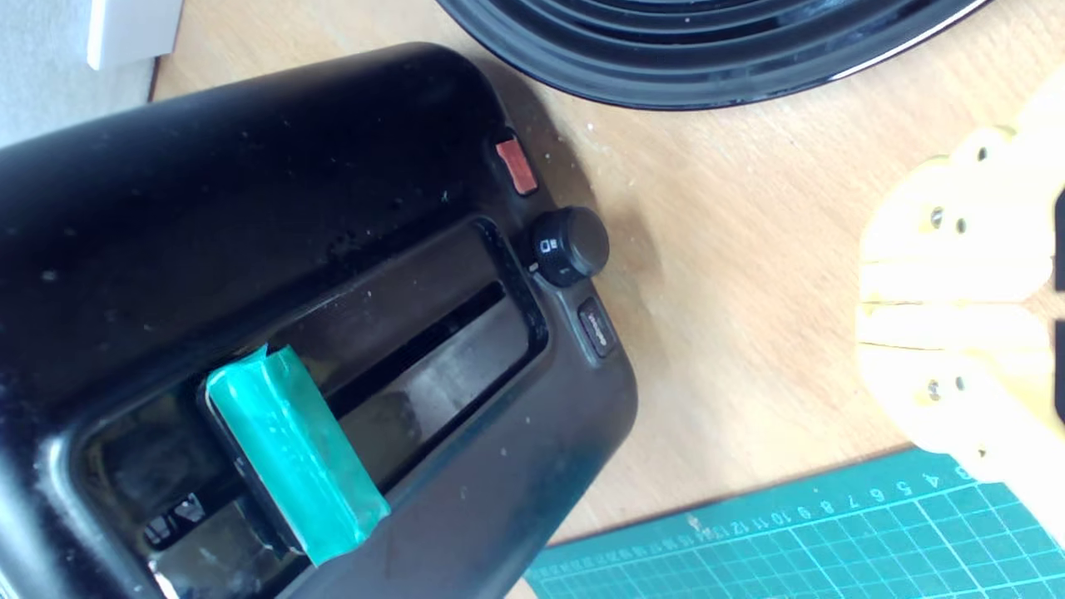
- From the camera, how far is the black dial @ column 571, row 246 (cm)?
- 29 centimeters
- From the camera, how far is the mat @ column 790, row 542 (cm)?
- 38 centimeters
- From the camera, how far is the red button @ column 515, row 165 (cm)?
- 30 centimeters
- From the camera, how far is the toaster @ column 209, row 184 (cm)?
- 20 centimeters
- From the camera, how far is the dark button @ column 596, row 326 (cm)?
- 32 centimeters
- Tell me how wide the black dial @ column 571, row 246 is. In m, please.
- 0.04 meters
